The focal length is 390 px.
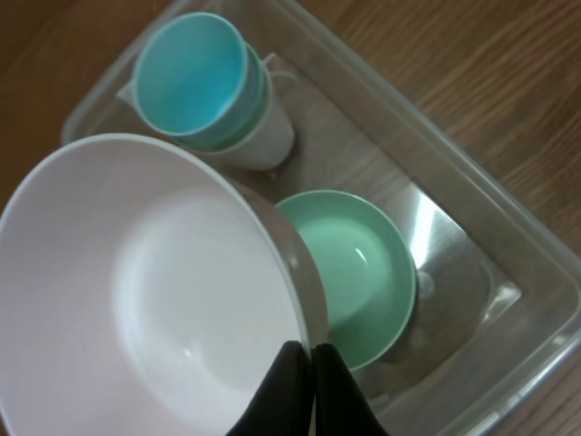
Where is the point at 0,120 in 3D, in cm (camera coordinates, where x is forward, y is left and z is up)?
(46.0, 32.7, 11.0)

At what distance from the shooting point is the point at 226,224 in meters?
0.14

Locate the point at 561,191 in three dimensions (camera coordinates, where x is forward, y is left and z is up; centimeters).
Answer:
(27.2, -19.6, 1.9)

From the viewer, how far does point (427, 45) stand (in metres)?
0.32

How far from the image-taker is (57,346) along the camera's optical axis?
0.14m

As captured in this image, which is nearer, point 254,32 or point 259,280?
point 259,280

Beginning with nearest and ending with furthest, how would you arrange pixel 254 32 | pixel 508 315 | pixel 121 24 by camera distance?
pixel 508 315 < pixel 254 32 < pixel 121 24

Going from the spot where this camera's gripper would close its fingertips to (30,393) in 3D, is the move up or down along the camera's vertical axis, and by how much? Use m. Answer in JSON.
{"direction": "down", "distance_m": 0.022}

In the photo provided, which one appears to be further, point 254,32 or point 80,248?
point 254,32

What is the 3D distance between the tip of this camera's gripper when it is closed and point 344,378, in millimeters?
23

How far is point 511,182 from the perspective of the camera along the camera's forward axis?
0.28m

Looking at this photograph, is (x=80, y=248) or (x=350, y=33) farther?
(x=350, y=33)

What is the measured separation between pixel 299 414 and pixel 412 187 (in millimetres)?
262

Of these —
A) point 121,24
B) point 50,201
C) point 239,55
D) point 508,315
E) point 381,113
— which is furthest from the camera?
point 121,24

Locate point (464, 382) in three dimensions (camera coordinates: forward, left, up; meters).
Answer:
(0.273, -0.125, -0.118)

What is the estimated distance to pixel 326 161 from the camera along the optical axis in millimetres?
332

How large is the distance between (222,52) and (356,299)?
0.642 feet

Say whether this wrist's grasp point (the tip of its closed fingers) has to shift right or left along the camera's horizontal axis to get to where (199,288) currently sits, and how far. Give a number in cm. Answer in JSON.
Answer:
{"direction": "left", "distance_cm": 3.8}

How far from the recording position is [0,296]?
0.417 ft

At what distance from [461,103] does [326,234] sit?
0.491ft

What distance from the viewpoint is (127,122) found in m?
0.32

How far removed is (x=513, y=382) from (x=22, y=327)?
0.21 m

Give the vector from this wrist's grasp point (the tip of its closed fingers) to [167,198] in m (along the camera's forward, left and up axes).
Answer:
(0.044, 0.047, 0.041)

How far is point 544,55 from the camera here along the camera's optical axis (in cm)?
29.0

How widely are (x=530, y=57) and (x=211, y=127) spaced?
0.25 meters

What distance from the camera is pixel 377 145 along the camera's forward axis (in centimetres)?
32.0

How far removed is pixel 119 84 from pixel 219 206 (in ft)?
0.68
